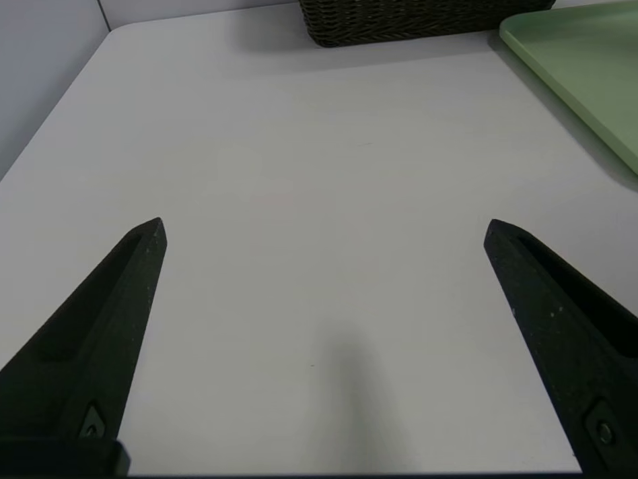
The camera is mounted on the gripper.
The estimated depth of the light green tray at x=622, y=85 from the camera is 337 millimetres.
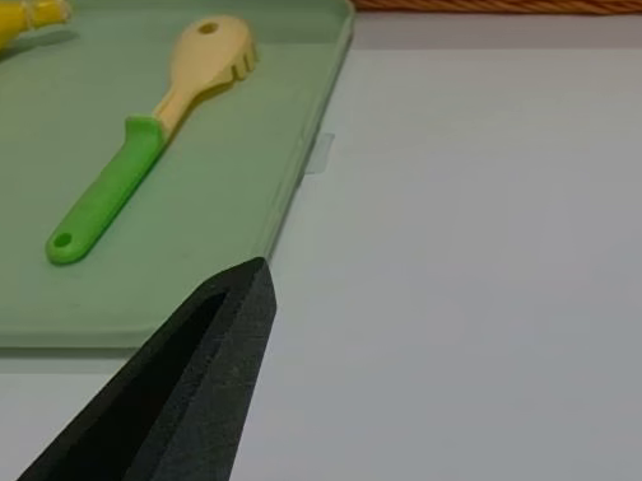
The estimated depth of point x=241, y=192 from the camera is 340 millimetres.
